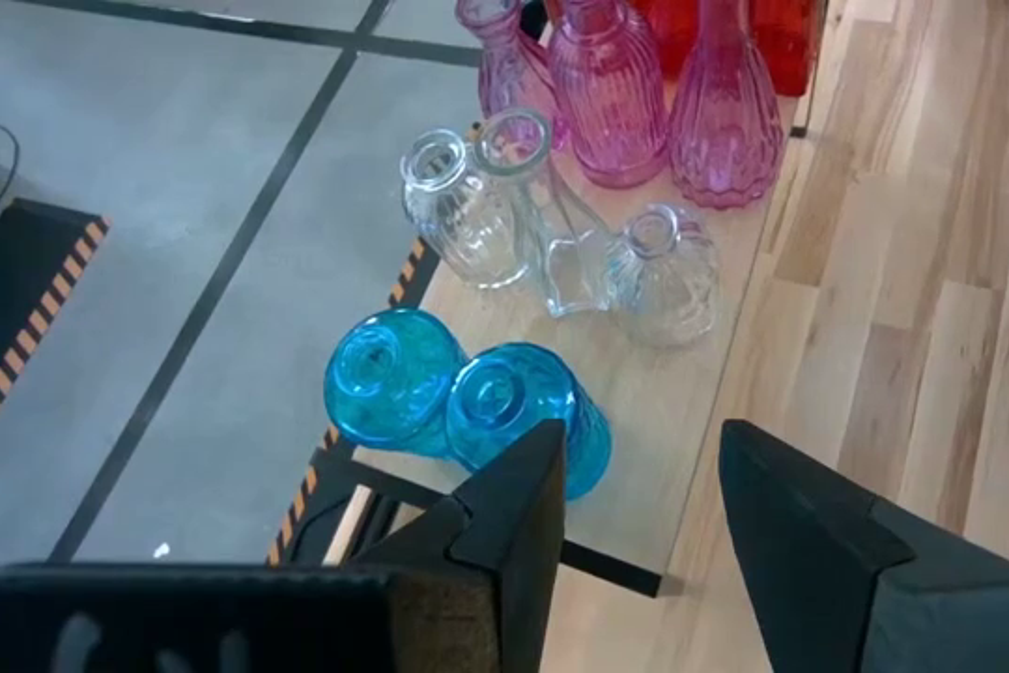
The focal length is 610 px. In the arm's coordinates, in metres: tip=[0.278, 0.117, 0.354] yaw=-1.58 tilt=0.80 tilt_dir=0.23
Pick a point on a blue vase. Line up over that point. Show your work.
Blue vase: pixel (398, 357)
Where the gripper would land: (731, 570)
Gap right in the picture ~ -0.133 m
Gap up in the picture ~ 0.079 m
Picture right, in the arm's axes = (cos(yaw), sin(yaw)) = (cos(-1.58), sin(-1.58)) = (-0.009, -1.000)
Picture up, in the arm's axes = (-sin(yaw), cos(yaw)) = (1.000, -0.009)
Move = gap right * picture right + gap up * picture up = -0.133 * (-0.009, -1.000) + 0.079 * (1.000, -0.009) = (0.080, 0.132) m
New position = tip + move = (0.278, 0.117) + (0.080, 0.132) = (0.358, 0.249) m
Length of the move = sqrt(0.080**2 + 0.132**2) = 0.154 m
Lined up already (within 0.02 m)? 0.154 >= 0.02, so no
